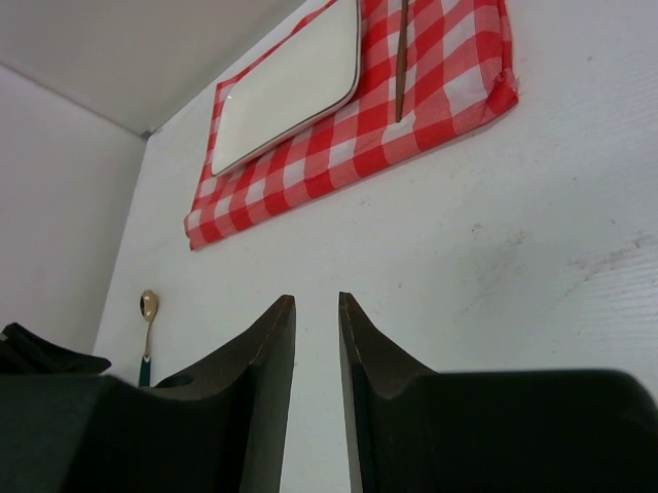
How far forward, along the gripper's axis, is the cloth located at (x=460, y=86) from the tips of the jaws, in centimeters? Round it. 21 centimeters.
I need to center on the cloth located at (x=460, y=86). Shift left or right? Right.
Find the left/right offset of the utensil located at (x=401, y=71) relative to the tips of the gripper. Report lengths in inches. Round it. 3 inches right.
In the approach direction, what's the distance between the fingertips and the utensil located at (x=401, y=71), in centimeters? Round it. 28 centimeters.
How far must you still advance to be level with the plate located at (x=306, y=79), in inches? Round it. 15 inches.
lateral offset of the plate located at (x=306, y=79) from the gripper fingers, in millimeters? 21 millimeters left.
